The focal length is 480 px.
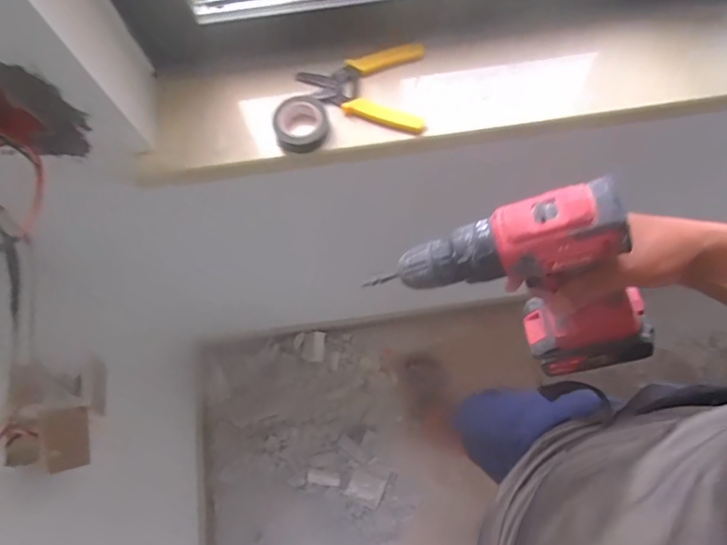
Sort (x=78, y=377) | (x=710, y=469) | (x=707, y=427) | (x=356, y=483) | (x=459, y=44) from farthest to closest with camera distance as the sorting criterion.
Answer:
(x=356, y=483), (x=78, y=377), (x=459, y=44), (x=707, y=427), (x=710, y=469)

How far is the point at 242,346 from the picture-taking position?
1.343 metres

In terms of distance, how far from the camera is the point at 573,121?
52.9 centimetres

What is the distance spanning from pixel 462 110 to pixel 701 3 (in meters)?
0.292

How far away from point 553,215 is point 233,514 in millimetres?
1198

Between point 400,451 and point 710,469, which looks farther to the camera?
point 400,451

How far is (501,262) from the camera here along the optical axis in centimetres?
34.3

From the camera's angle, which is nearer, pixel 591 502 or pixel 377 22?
pixel 591 502

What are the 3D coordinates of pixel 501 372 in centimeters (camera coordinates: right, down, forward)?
(37.2, 27.2, 126.6)

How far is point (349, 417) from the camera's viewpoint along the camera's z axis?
50.98 inches

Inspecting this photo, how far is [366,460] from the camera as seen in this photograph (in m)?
1.256

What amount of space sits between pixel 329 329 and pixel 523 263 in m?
1.056

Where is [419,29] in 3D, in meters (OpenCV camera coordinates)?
(0.063, -0.274, 0.543)

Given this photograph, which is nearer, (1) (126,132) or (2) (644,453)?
(2) (644,453)

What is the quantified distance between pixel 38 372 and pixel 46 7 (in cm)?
53.6

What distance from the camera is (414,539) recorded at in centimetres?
119.6

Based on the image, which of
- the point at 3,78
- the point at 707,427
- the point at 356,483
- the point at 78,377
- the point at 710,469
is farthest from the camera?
the point at 356,483

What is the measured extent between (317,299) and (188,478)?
0.562m

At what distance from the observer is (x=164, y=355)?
128.1 centimetres

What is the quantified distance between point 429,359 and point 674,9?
97.0 cm

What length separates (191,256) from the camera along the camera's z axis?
1296 millimetres

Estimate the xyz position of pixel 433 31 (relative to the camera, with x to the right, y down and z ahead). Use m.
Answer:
(0.081, -0.274, 0.548)

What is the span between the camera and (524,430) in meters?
0.622
